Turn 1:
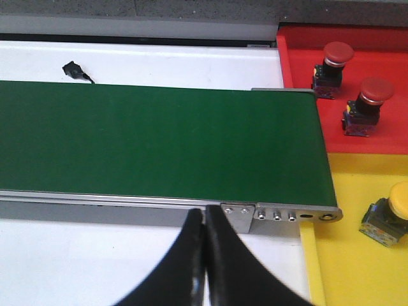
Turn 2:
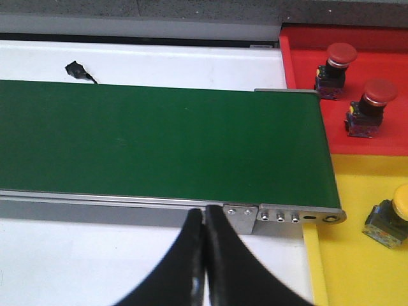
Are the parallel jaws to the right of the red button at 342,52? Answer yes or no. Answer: No.
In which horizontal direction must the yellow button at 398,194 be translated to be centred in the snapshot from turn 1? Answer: Left.
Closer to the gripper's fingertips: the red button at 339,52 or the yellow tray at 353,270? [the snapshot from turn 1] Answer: The yellow tray.
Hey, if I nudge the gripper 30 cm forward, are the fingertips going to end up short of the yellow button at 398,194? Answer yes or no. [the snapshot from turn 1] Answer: No.
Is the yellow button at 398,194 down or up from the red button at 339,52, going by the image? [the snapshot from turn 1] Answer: Down.
